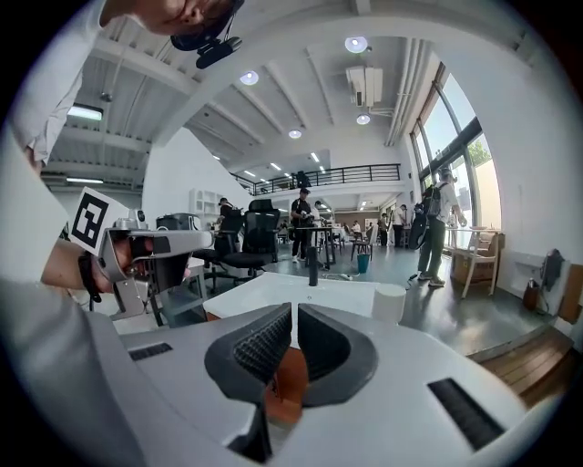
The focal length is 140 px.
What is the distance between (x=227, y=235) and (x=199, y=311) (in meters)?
0.982

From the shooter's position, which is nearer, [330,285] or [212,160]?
[330,285]

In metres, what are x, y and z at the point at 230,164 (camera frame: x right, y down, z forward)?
(-4.501, -5.028, 8.631)

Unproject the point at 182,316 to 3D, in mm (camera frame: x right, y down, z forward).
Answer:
(-1250, 918, 1160)

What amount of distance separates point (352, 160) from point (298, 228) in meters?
6.005

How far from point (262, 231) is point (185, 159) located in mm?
3474

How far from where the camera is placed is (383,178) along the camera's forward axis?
578.4 cm

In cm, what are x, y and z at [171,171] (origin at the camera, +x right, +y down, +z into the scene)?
(-298.1, -155.1, 252.1)

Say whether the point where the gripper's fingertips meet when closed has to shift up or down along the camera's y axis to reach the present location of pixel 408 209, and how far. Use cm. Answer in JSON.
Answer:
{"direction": "up", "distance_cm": 117.2}

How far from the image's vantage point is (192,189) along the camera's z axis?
3.327 metres

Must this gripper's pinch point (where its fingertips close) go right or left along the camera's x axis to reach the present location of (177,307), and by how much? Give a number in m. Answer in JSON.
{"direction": "left", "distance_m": 1.007}

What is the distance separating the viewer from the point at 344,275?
7.007ft

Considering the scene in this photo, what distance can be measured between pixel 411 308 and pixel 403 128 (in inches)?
280.01

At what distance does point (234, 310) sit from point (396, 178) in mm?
7998

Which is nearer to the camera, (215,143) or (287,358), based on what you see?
(287,358)

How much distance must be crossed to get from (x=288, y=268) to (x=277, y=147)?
7.688 m

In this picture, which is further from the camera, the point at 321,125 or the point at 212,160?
the point at 321,125

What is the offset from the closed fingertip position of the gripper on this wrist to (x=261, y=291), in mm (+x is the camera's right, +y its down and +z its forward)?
(-145, 223, 525)

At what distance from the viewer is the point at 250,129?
641.9cm

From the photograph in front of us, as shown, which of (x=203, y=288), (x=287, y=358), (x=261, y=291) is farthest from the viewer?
(x=203, y=288)

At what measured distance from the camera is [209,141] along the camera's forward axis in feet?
21.299

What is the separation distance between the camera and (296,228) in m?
2.741

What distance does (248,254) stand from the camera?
5.629 feet

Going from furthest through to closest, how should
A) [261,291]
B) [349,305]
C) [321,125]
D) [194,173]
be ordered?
[321,125] > [194,173] > [261,291] > [349,305]

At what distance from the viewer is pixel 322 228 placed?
2.551 metres

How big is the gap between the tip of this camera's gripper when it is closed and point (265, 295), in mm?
545

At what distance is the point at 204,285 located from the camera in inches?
45.21
